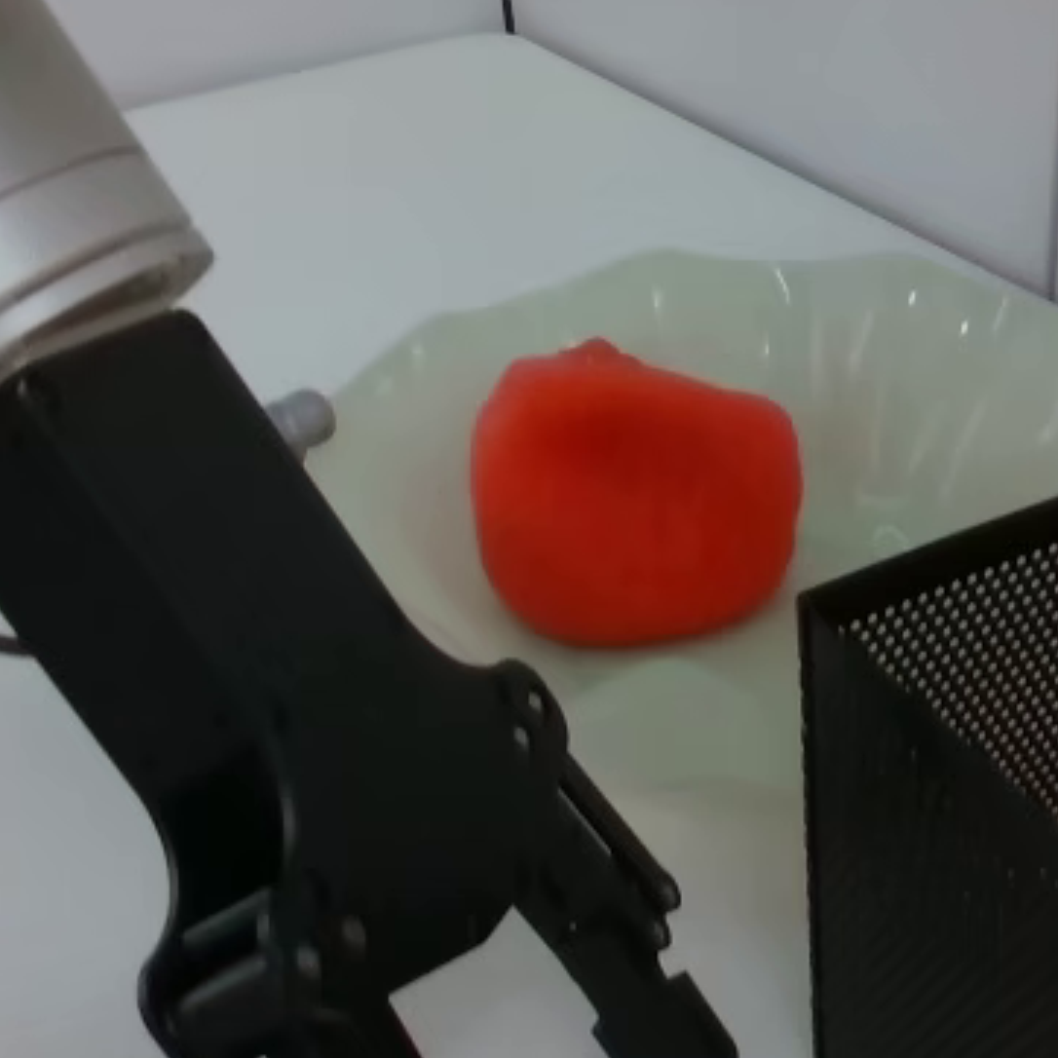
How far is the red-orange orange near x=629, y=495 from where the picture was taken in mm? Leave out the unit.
425
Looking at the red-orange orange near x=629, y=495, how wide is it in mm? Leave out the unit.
82
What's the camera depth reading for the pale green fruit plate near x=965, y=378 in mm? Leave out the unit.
490
